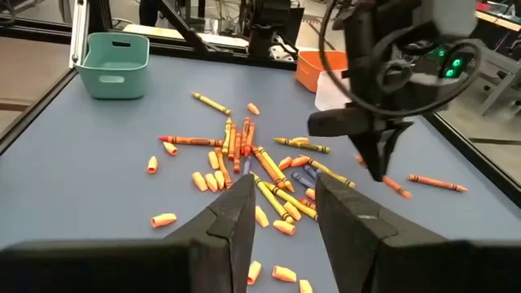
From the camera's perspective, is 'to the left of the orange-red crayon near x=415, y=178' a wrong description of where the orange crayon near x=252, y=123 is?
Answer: No
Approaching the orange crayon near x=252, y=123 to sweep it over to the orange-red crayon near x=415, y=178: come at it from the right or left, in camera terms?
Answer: Left
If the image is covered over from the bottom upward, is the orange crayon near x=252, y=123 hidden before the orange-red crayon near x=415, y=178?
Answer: No
